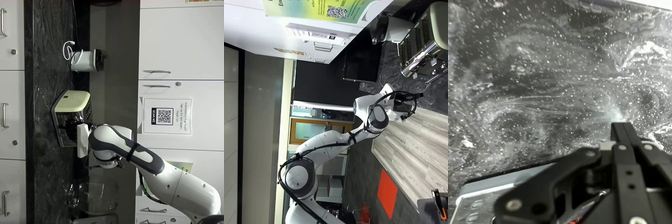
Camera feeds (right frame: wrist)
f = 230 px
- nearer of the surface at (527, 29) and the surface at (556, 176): The surface at (556, 176)
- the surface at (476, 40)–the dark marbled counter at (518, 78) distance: 0.05 metres
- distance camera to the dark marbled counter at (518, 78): 0.22 metres
